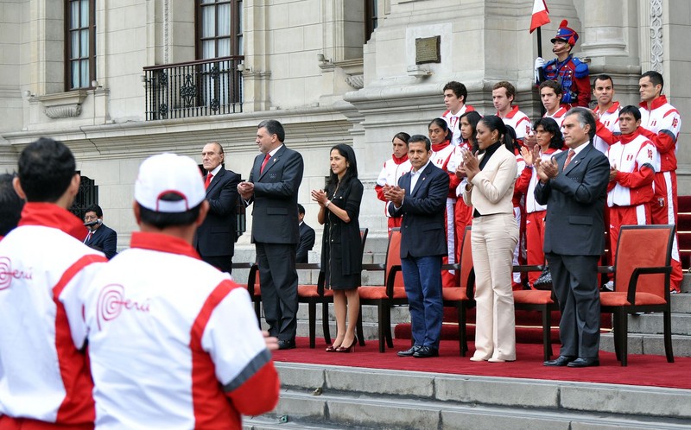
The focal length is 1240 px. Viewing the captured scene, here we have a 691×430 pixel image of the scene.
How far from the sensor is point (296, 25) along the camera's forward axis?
741 inches

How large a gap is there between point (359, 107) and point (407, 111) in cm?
72

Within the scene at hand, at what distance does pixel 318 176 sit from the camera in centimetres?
1802

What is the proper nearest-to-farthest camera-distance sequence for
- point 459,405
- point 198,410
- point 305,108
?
1. point 198,410
2. point 459,405
3. point 305,108

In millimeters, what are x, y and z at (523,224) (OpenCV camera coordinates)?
(1640, 83, 11438)

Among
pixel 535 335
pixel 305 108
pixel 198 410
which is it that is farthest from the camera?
pixel 305 108

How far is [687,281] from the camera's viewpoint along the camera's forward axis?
10.6 m

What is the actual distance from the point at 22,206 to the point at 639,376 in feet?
16.1

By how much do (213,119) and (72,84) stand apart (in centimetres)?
473

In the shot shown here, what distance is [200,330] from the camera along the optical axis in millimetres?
3354

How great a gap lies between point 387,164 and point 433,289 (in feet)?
10.4

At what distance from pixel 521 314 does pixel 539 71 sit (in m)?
3.08

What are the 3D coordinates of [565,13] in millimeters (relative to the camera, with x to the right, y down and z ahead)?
(2486, -2281, 14062)

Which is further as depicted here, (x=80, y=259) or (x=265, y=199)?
(x=265, y=199)

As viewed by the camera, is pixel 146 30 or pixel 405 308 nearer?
pixel 405 308

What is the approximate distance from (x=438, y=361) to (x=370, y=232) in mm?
4690

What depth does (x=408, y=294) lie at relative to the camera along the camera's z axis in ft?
33.0

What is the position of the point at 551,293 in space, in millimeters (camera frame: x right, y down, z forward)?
(1552, 589, 9367)

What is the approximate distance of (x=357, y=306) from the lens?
10414mm

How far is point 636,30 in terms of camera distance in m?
13.8

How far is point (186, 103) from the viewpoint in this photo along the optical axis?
65.7 ft

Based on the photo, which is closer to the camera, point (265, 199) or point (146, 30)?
point (265, 199)

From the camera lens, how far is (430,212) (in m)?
9.91
